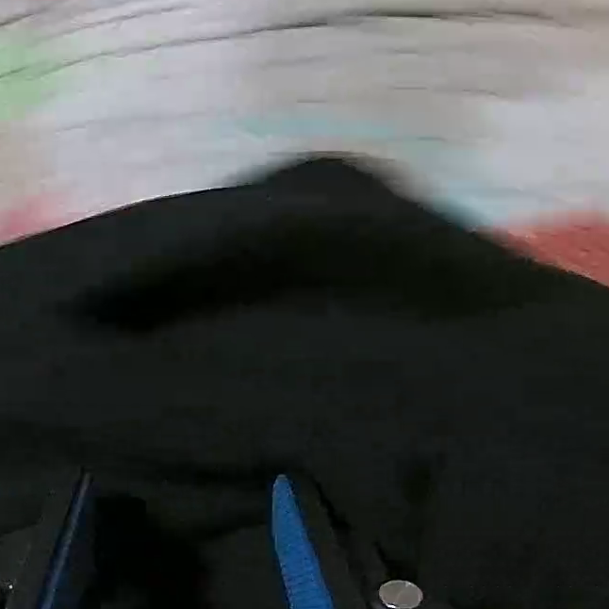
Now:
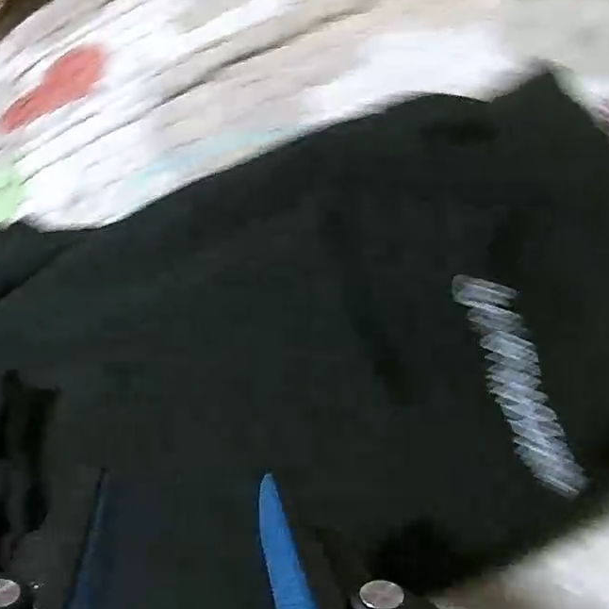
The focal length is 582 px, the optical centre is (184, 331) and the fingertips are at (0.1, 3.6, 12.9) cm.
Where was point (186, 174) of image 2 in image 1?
[283, 149]
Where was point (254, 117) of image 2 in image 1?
[392, 104]
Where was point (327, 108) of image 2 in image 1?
[496, 136]
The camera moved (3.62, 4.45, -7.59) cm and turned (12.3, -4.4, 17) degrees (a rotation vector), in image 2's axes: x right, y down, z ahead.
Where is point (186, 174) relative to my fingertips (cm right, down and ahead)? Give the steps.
Match in image 1: (283, 149)
Lens distortion: small
Without the rotation = (283, 149) rotated by (-12.3, 4.4, -17) degrees = (285, 250)
Parallax in x = 285 − 186 = 99 px
Pixels from centre = 285 − 184 = 101 px
Depth = (focal length × move right − pixels from centre × move ahead) / parallax = (582 × 3.62 − 101 × (-7.59)) / 99 = (2106.84 − (-766.59)) / 99 = 2873.43 / 99 = 29.0 cm
Right of the camera = (x − centre x) × depth / focal length = (186 − 184) × 29.0 / 582 = 0.1 cm
Down from the camera = (y − centre y) × depth / focal length = (174 − 331) × 29.0 / 582 = -7.8 cm
Offset = (right, down, depth) − fingertips = (0.1, -7.8, 29.0) − (0.1, 3.6, 12.9) = (0.0, -11.4, 16.1) cm
Between the fingers? no
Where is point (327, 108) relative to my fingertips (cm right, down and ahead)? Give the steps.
Match in image 1: (496, 136)
Lens distortion: too large to triangulate
Estimated depth ≈ 26.0 cm
Right of the camera ≈ 6.9 cm
Down from the camera ≈ -10.7 cm
Offset = (right, down, depth) − fingertips = (6.9, -10.7, 26.0) − (0.1, 3.6, 12.9) = (6.8, -14.3, 13.1) cm
Between the fingers? no
